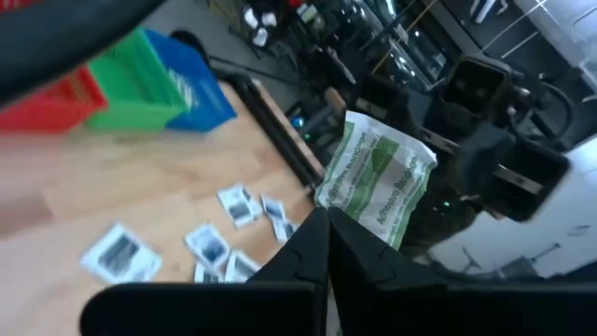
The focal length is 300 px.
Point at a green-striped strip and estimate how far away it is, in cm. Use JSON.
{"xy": [384, 149], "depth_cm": 11.3}
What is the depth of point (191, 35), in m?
0.59
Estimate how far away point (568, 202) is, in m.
3.33
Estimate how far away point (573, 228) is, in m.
3.37
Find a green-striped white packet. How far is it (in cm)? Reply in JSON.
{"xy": [374, 185], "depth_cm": 11.1}
